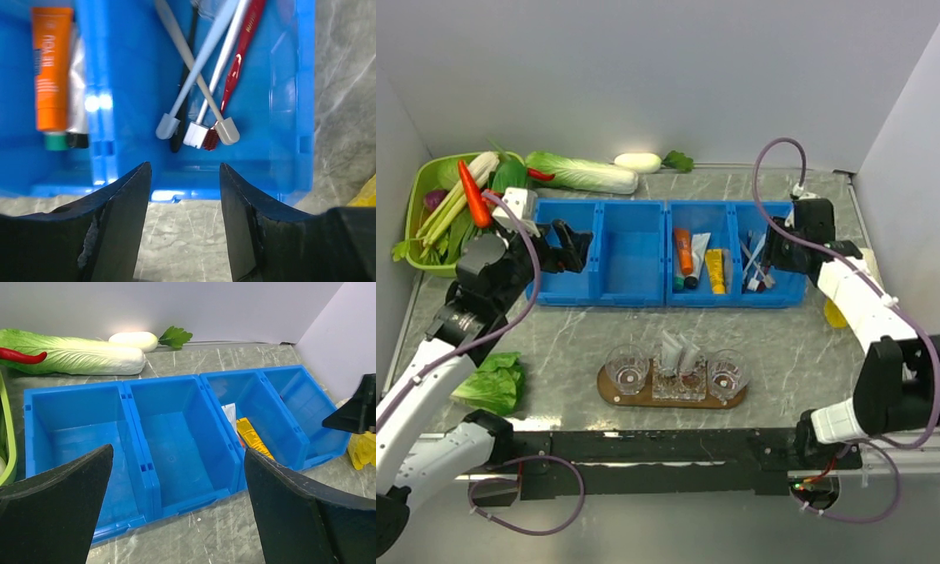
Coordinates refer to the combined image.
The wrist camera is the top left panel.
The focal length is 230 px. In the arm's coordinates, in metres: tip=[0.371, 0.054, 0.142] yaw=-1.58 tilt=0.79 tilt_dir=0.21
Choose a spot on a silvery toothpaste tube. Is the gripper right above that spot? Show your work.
Silvery toothpaste tube: pixel (76, 88)
Where the gripper would land: (211, 145)
Offset right in the picture ≈ -0.156 m
Offset up in the picture ≈ 0.065 m
Picture right, in the arm's axes = (cos(yaw), sin(yaw)) = (cos(-1.58), sin(-1.58)) = (-0.009, -1.000)
Picture up, in the arm's axes = (-sin(yaw), cos(yaw)) = (1.000, -0.009)
Move = offset right × picture right + offset up × picture up = -0.156 × (-0.009, -1.000) + 0.065 × (1.000, -0.009) = (0.066, 0.155) m
New position = tip + move = (0.371, 0.054) + (0.066, 0.155) = (0.437, 0.209) m
Length of the move = √(0.066² + 0.155²) = 0.168 m
Lined up (within 0.02 m)? 0.168 ≥ 0.02, so no
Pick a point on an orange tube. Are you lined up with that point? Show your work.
Orange tube: pixel (52, 70)
Where the gripper would land: (211, 145)
Offset right in the picture ≈ -0.175 m
Offset up in the picture ≈ 0.083 m
Picture right, in the arm's axes = (cos(yaw), sin(yaw)) = (cos(-1.58), sin(-1.58)) = (-0.009, -1.000)
Picture up, in the arm's axes = (-sin(yaw), cos(yaw)) = (1.000, -0.009)
Move = offset right × picture right + offset up × picture up = -0.175 × (-0.009, -1.000) + 0.083 × (1.000, -0.009) = (0.085, 0.174) m
New position = tip + move = (0.371, 0.054) + (0.085, 0.174) = (0.456, 0.228) m
Length of the move = √(0.085² + 0.174²) = 0.194 m
Lined up (within 0.02 m)? 0.194 ≥ 0.02, so no
